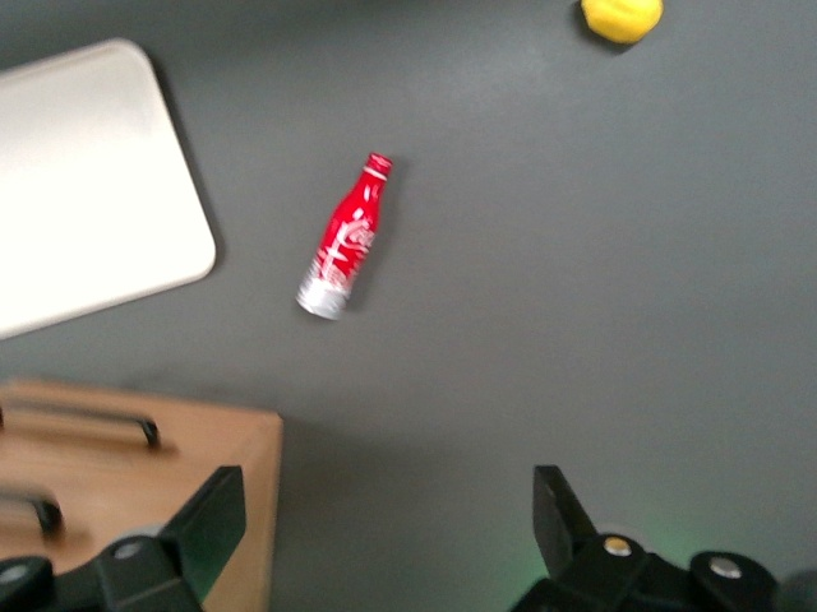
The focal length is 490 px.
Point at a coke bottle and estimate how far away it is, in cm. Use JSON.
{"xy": [324, 292], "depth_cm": 55.9}
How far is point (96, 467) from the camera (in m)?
0.436
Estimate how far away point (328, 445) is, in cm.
62.1
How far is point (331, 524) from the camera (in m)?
0.641
